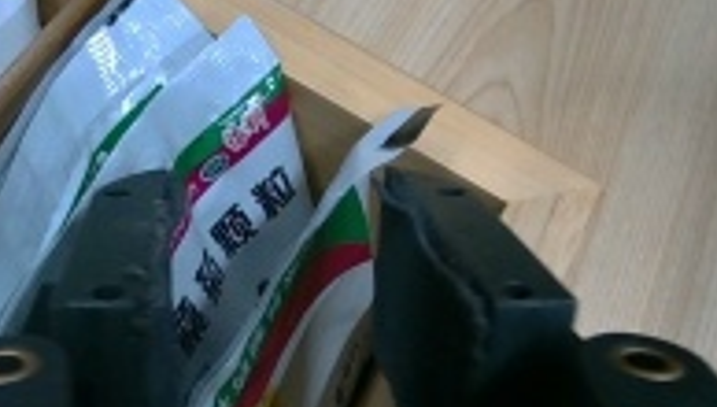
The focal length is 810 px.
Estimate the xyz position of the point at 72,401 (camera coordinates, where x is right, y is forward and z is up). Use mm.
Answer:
(-24, 64, -17)

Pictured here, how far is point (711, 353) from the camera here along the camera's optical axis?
211mm

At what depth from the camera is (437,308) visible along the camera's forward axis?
0.08 meters

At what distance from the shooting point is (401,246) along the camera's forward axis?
0.299 feet

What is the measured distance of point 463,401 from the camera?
0.252 ft

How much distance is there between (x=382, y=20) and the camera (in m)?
0.23

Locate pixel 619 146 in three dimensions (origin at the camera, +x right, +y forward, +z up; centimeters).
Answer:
(6.9, 23.3, 1.5)

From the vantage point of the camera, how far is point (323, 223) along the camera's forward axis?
10.2cm

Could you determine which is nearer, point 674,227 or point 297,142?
point 297,142

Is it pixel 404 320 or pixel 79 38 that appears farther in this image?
pixel 79 38

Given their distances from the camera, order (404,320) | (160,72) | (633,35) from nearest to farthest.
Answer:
(404,320), (160,72), (633,35)

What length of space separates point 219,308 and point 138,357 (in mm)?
47

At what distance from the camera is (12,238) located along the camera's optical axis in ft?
0.30

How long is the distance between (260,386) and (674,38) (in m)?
0.20

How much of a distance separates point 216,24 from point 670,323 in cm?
14.5

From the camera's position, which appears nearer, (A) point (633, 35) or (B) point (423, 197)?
(B) point (423, 197)

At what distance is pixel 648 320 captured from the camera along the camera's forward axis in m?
0.21

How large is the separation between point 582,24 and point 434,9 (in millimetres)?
45

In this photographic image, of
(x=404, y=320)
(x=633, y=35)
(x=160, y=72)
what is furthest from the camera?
(x=633, y=35)

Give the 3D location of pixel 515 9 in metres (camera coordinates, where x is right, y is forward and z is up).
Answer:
(0.043, 0.245, 0.055)

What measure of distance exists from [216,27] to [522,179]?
5.0 cm

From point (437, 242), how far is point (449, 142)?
0.04 meters

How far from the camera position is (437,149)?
120 millimetres
